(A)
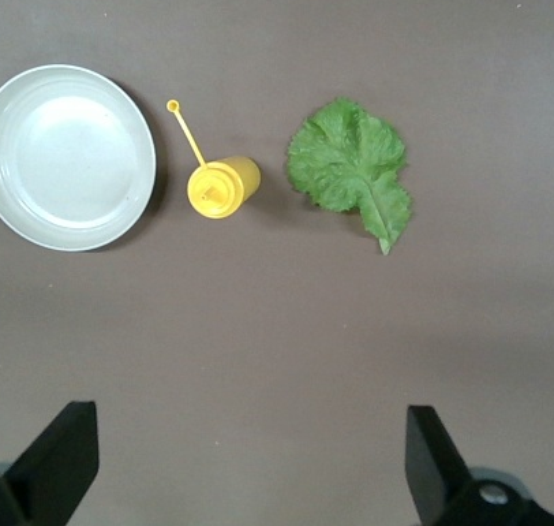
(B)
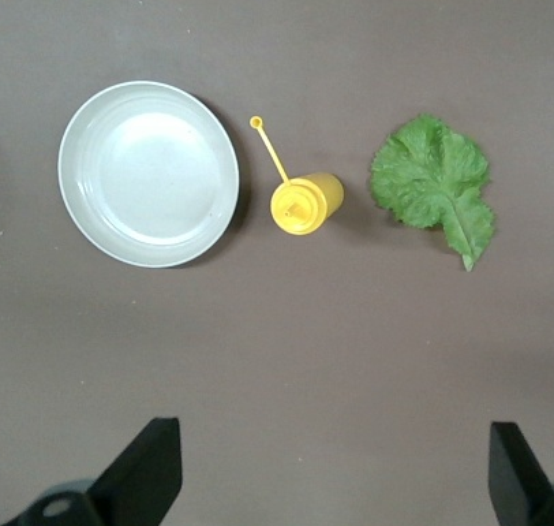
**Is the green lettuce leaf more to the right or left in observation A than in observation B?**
left

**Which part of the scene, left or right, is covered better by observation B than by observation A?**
left

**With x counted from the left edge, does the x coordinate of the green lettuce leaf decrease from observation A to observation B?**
no

